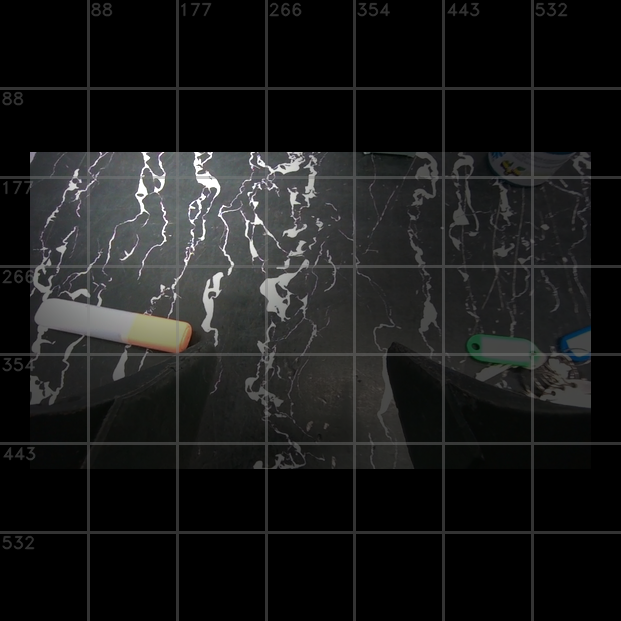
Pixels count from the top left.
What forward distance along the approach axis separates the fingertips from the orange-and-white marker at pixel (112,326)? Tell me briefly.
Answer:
4.3 cm from the fingertips.
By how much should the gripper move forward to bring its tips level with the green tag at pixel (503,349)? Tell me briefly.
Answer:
Estimated 3.4 cm.
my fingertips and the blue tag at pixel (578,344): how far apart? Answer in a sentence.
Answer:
I'd put it at 23.0 cm.
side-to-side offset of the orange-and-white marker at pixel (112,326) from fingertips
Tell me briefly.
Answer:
About 13.9 cm to the left, I think.
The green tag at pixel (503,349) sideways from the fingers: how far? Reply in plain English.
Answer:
Roughly 15.2 cm to the right for the green tag at pixel (503,349).
